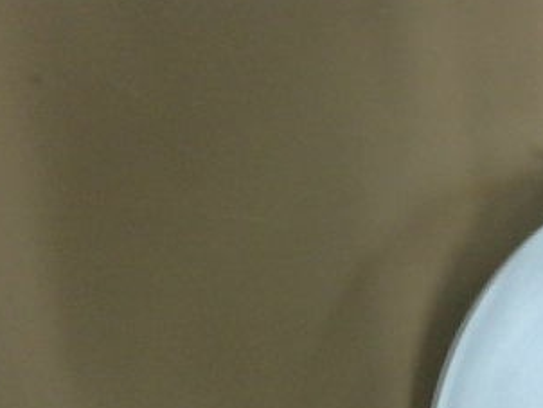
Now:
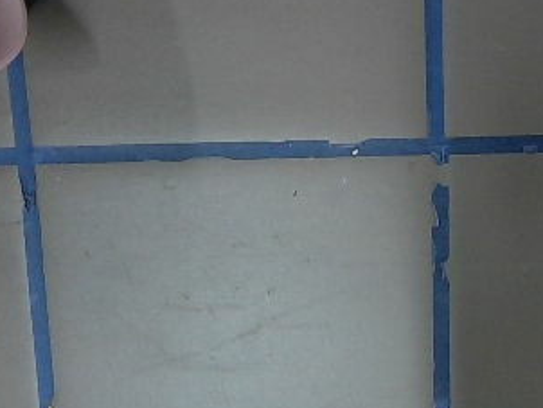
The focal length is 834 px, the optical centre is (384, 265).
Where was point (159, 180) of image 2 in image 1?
out of view
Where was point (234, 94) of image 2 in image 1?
out of view
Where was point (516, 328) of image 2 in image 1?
out of view
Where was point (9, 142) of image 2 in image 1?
out of view
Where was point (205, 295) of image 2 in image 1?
out of view
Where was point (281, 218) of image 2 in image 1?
out of view
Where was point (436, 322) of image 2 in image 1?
out of view
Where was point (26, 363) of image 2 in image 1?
out of view
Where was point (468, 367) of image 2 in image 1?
out of view
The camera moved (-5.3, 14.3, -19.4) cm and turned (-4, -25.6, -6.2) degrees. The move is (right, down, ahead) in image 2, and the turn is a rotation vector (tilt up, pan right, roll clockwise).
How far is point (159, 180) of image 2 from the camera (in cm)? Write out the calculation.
Match in image 1: out of view, so can't triangulate
Depth by eye ≈ 48.8 cm
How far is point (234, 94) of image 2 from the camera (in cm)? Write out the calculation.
Match in image 1: out of view, so can't triangulate
Depth by eye ≈ 47.9 cm
